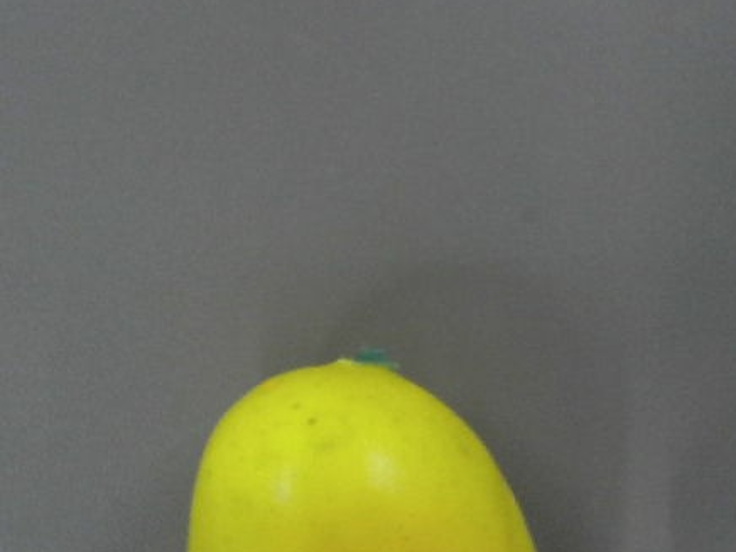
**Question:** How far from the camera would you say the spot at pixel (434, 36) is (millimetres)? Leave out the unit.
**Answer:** 175

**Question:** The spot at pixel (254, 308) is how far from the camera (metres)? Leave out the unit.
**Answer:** 0.172

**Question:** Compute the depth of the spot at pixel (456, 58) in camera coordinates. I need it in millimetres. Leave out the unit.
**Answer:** 175

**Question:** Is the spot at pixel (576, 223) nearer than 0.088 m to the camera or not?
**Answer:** no

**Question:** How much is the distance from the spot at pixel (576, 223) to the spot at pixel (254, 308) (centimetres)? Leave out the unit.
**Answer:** 7.4

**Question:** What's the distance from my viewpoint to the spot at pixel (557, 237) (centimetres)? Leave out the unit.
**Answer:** 17.7

